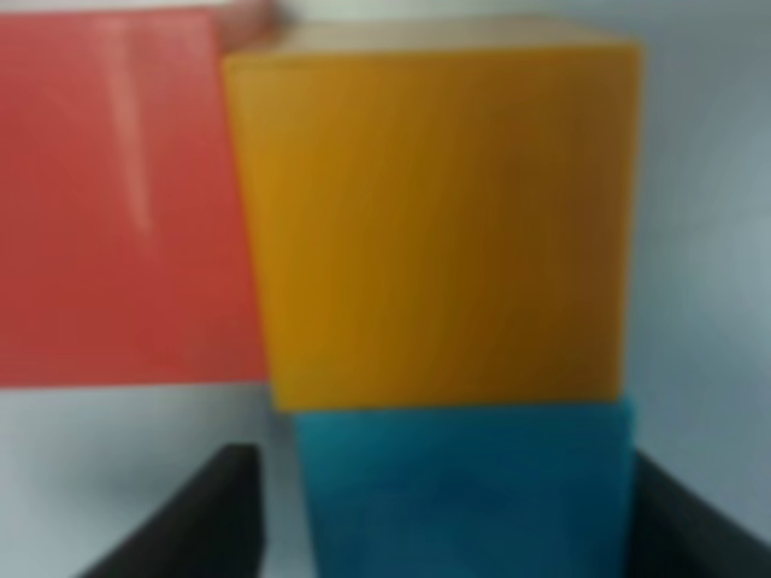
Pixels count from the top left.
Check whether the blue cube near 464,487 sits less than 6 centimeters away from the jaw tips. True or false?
True

